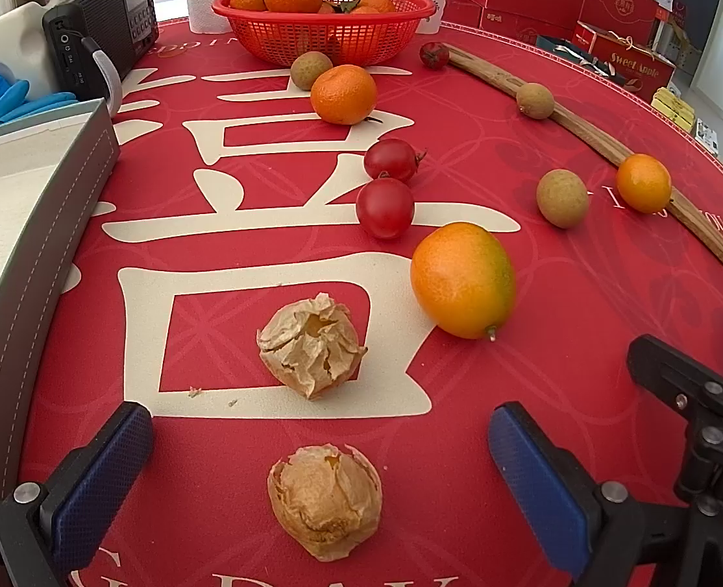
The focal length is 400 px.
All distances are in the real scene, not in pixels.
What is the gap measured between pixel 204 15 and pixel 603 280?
40.0cm

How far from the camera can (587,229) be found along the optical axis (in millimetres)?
177

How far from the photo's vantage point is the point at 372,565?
0.090 meters

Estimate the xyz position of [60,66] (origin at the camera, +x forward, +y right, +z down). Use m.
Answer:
(0.182, -0.201, -0.159)

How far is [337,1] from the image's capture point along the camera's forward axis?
0.308 metres

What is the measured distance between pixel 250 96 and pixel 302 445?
21.5 cm

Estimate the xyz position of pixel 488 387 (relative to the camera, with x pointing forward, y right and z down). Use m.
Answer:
(0.125, 0.042, 0.031)

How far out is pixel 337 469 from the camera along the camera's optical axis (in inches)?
3.38

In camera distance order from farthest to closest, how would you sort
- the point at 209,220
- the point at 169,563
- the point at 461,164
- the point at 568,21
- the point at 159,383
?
the point at 568,21
the point at 461,164
the point at 209,220
the point at 159,383
the point at 169,563

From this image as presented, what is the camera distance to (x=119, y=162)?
7.11 inches

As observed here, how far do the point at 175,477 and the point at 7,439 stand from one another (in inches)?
2.31

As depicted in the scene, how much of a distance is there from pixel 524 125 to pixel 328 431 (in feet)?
0.749

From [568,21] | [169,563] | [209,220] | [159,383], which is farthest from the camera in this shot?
[568,21]

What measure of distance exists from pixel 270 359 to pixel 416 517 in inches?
2.39

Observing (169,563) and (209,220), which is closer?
(169,563)

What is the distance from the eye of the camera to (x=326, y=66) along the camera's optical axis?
0.220 metres

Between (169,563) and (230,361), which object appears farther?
(230,361)

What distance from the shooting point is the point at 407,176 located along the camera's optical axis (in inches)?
6.76

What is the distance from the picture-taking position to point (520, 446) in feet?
0.298

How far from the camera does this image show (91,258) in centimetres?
14.1

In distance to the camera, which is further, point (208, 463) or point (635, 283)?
point (635, 283)

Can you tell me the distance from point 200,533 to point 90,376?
0.066m

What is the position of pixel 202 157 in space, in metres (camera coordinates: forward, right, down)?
(0.184, -0.080, -0.070)
